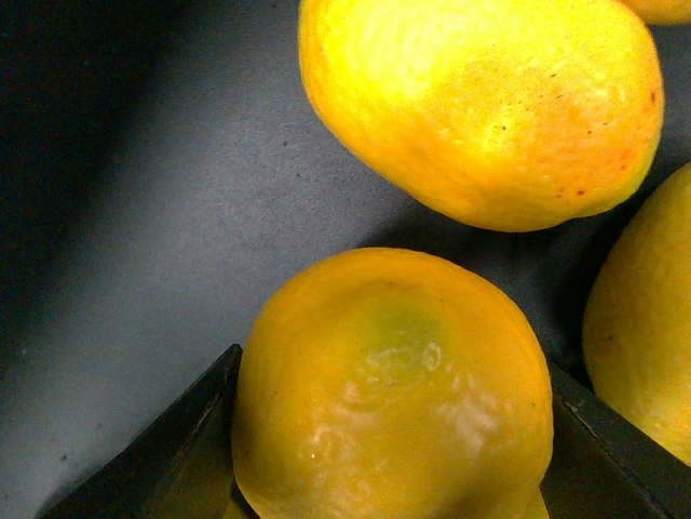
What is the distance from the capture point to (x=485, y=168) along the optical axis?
7.7 cm

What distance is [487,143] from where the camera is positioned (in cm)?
7.5

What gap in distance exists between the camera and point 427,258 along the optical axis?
8.5 centimetres

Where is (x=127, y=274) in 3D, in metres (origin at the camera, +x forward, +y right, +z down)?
(0.146, -0.074, 0.003)

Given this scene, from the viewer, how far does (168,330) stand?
148mm

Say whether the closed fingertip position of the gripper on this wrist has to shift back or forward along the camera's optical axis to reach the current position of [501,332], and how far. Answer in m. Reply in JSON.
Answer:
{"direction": "back", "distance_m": 0.026}

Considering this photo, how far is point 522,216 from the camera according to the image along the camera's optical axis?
3.32 inches

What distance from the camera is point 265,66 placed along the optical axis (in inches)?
4.92

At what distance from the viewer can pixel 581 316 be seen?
0.13 m

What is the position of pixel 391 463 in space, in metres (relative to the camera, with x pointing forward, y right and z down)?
(0.066, 0.007, 0.031)

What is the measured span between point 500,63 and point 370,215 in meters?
0.06

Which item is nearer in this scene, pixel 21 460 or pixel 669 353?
pixel 669 353

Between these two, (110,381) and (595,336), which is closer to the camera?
(595,336)

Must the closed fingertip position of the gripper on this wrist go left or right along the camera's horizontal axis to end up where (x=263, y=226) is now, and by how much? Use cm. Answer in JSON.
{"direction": "left", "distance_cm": 3.4}

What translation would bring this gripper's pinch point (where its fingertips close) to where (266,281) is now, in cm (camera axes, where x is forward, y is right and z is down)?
(3.9, -3.4, -1.7)

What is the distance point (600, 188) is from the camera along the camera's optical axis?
80 mm

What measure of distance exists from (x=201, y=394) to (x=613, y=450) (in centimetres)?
7.0

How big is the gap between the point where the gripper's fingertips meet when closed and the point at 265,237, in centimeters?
5.8

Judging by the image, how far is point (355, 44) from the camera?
7.6 centimetres

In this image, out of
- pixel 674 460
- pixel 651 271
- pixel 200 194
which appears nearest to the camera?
pixel 674 460

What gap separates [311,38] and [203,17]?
6.2cm

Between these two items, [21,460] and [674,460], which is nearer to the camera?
[674,460]

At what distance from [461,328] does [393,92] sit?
0.140 feet

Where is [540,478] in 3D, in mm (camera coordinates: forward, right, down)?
(75, 34, 37)

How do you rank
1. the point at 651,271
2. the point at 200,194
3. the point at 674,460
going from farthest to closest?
the point at 200,194 → the point at 651,271 → the point at 674,460

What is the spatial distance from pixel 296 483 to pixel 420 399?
0.080ft

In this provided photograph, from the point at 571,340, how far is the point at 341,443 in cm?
9.1
